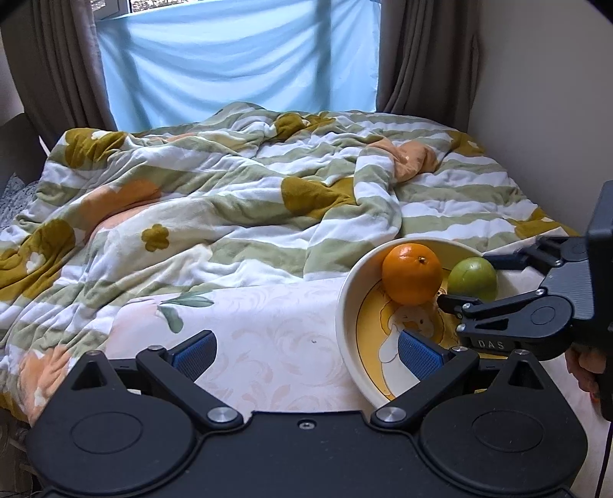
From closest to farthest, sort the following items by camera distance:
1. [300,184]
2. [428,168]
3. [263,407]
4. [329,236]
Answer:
[263,407] < [329,236] < [300,184] < [428,168]

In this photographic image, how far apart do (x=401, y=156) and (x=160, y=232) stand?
671 millimetres

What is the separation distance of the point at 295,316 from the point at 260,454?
0.214m

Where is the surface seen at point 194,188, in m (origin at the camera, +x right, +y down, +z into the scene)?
(-0.297, -0.207, 0.695)

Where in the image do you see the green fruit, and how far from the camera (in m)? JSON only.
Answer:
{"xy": [473, 278], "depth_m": 0.223}

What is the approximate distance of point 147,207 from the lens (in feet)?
1.967

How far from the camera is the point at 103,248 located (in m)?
0.535

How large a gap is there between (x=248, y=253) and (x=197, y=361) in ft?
1.469

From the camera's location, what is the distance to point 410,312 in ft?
0.833

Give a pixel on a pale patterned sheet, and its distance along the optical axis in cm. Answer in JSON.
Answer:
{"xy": [268, 337], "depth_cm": 24.9}

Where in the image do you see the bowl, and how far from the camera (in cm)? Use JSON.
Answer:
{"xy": [347, 307], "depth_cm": 23.3}

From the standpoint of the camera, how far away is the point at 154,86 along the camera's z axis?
1009 millimetres

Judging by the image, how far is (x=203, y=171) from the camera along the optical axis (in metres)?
0.712

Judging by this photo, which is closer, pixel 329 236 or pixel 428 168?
pixel 329 236

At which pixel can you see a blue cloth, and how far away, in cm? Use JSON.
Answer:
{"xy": [238, 61], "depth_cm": 102.1}

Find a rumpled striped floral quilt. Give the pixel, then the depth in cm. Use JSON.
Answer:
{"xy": [230, 192], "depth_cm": 63.5}

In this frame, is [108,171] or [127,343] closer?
[127,343]

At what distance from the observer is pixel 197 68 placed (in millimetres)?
1003

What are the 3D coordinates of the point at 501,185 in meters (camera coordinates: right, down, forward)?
(0.598, -0.252, 0.702)

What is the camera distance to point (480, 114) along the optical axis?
97.7 centimetres

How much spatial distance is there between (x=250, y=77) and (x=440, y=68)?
875 millimetres

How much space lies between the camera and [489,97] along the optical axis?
87.6 centimetres

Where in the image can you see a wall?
(548,115)
